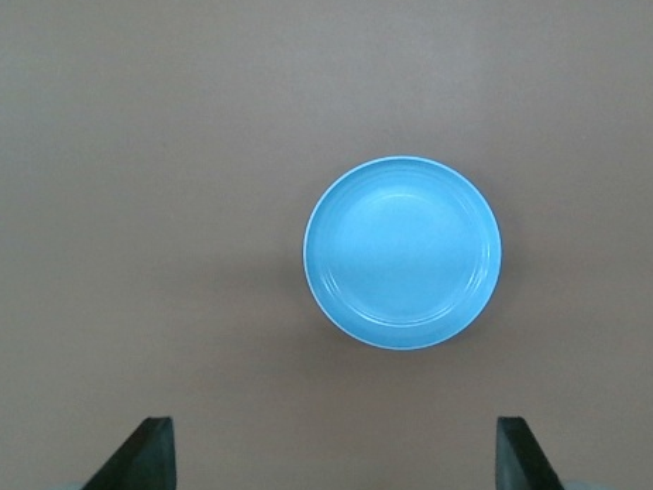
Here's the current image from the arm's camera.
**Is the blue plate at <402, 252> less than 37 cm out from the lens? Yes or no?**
No

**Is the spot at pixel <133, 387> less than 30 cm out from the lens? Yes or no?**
No

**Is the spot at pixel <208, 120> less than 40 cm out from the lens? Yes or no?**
No

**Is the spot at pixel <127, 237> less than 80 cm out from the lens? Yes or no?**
Yes

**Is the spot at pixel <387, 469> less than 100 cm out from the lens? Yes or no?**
Yes

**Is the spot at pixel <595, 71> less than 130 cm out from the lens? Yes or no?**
Yes

